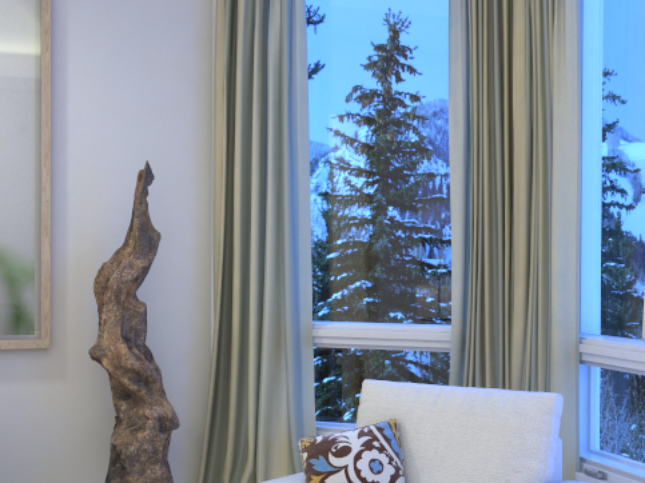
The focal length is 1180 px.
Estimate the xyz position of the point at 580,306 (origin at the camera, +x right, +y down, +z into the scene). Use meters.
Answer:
(0.82, 0.21, 3.72)

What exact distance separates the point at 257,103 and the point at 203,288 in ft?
2.36

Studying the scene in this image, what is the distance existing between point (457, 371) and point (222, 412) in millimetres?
949

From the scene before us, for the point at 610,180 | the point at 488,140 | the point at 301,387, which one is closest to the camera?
the point at 610,180

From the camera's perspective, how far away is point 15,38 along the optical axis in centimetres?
424

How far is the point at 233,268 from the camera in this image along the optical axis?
4315 mm

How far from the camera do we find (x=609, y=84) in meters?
3.57

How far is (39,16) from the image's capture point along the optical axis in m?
4.26

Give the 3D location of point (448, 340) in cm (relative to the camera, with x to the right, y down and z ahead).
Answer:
(43, 34, 403)

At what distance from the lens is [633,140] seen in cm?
343

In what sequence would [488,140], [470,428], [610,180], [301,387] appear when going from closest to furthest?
[470,428] < [610,180] < [488,140] < [301,387]

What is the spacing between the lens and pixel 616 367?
340 centimetres

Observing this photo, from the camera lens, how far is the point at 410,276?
4177 millimetres

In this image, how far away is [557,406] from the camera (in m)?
3.08

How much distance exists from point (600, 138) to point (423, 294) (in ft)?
2.93

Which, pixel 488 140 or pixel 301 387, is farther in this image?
pixel 301 387

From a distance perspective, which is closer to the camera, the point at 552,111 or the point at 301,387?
the point at 552,111

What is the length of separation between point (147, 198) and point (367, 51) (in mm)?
961

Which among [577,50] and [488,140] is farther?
[488,140]

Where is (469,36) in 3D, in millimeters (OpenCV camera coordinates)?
(496, -691, 3972)

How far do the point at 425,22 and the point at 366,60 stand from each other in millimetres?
257

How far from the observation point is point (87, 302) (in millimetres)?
4313

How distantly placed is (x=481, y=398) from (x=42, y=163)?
74.6 inches
